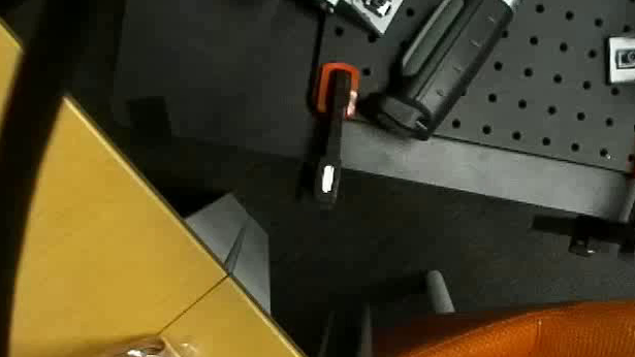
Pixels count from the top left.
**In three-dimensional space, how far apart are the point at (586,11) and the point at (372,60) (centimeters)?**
The 3D distance between the point at (586,11) and the point at (372,60) comes to 18 cm.

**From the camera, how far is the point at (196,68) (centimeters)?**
From where the picture was taken, the point at (196,68) is about 58 cm away.

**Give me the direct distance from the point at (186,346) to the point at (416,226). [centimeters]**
A straight line from the point at (186,346) to the point at (416,226) would be 89 cm long.

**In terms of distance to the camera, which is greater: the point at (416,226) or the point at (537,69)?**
Seen from the camera, of the point at (416,226) and the point at (537,69) the further one is the point at (416,226).

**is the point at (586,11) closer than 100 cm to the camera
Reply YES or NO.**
YES

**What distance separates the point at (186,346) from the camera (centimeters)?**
From where the picture was taken, the point at (186,346) is about 56 cm away.

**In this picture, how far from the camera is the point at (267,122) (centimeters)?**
The depth of the point at (267,122) is 59 cm.

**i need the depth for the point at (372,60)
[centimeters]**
From where the picture was taken, the point at (372,60) is about 58 cm away.

